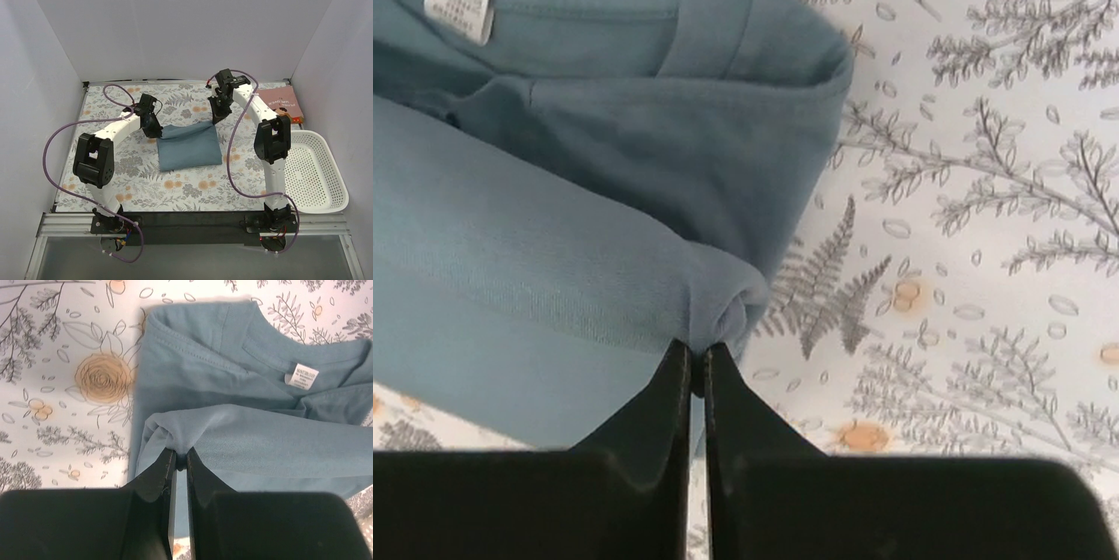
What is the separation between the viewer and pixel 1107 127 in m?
0.187

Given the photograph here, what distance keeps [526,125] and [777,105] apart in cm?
9.3

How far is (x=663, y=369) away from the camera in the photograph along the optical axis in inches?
4.52

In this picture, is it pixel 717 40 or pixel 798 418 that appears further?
pixel 798 418

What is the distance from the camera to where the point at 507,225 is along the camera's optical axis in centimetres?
14.7

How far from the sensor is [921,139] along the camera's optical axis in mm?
200

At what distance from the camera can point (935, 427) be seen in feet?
0.874

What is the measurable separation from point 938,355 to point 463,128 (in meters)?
0.205

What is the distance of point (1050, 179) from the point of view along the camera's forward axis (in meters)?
0.199

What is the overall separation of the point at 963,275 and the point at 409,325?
23.7 centimetres

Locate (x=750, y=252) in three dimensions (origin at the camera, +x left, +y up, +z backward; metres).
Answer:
(-0.001, 0.010, -0.219)

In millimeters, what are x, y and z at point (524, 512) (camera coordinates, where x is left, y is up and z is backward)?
(12, -13, -31)

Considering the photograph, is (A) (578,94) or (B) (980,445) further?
(B) (980,445)

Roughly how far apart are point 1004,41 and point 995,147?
0.108 ft

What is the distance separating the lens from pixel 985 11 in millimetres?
176

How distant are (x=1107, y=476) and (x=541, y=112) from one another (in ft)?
0.901

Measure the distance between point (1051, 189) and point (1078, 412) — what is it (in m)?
0.101

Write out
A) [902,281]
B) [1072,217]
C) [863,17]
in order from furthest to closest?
[902,281] → [1072,217] → [863,17]

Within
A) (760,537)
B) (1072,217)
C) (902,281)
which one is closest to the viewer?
(760,537)

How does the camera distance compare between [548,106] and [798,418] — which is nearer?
[548,106]

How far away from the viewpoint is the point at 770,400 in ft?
0.913

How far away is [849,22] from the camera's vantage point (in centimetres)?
18.5

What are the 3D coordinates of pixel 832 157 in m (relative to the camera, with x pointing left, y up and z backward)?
(-0.030, 0.043, -0.209)
